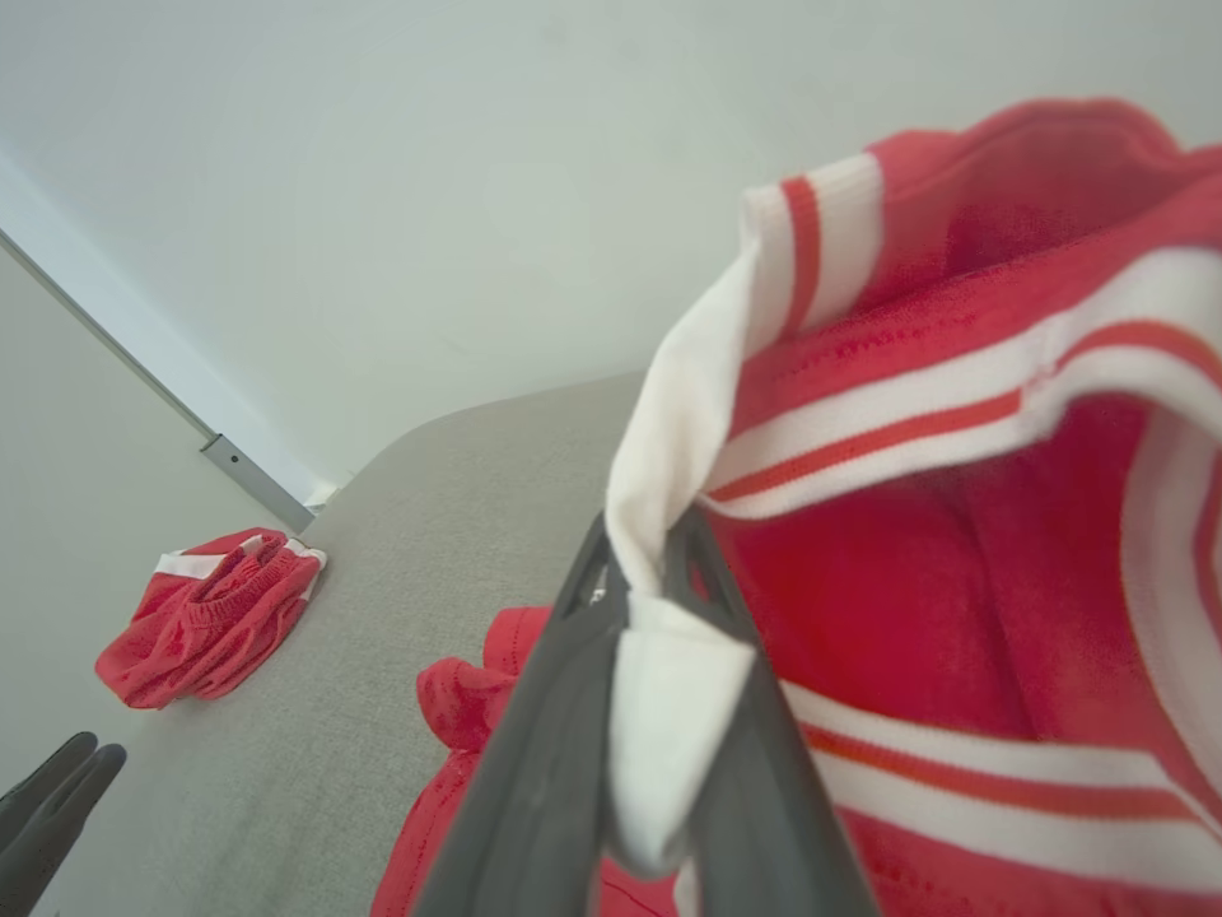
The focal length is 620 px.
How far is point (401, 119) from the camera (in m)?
0.58
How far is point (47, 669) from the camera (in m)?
0.81
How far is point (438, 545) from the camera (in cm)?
41.5
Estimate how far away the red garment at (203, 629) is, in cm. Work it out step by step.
Actual span ~ 15.8 cm
Opposite edges: (155, 707), (266, 530)
Apparent span = sqrt((266 - 155)**2 + (707 - 530)**2) = 209 px
Distance from the camera = focal length * actual span / apparent span = 620 * 15.8 / 209 = 46.9 cm
